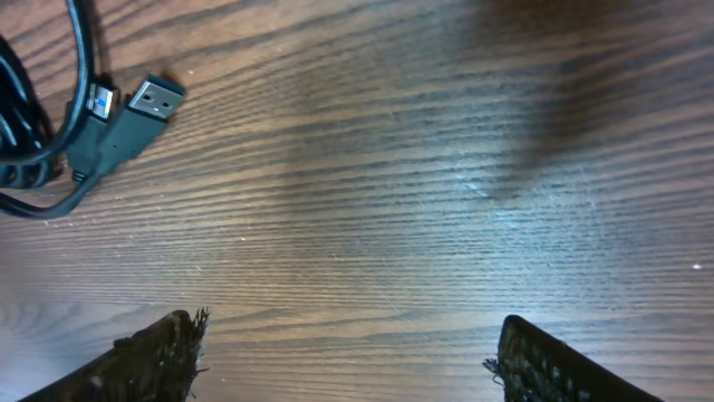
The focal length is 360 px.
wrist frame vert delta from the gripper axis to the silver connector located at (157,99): up 2.0 in
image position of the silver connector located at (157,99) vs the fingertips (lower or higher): higher
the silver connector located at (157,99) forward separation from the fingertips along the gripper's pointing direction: 2.0 in
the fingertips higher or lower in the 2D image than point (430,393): higher
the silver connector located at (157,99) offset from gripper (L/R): left 2.6 in
